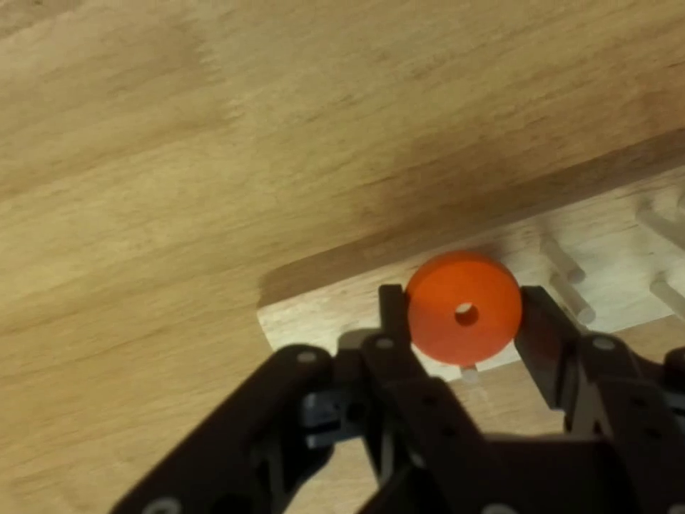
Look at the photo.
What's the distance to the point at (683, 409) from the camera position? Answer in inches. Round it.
~4 inches
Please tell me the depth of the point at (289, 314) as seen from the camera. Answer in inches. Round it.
~8 inches
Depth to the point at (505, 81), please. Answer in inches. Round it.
~7 inches
